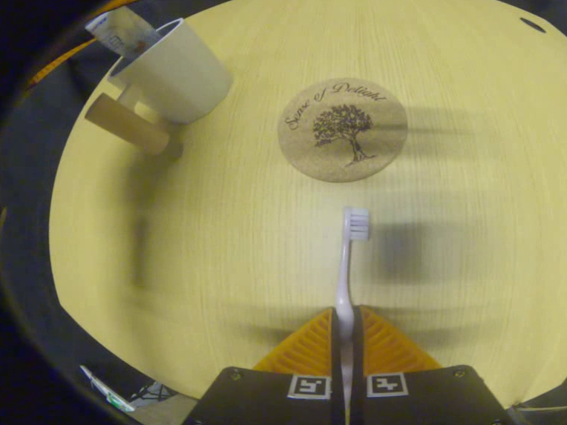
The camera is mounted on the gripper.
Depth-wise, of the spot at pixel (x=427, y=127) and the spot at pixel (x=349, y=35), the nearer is the spot at pixel (x=427, y=127).
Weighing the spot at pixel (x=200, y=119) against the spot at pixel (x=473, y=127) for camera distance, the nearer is the spot at pixel (x=473, y=127).
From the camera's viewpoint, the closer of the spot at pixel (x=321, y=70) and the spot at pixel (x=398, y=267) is the spot at pixel (x=398, y=267).
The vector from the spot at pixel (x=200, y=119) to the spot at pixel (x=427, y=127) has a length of 20 cm.
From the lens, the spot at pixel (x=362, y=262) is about 14 cm away.
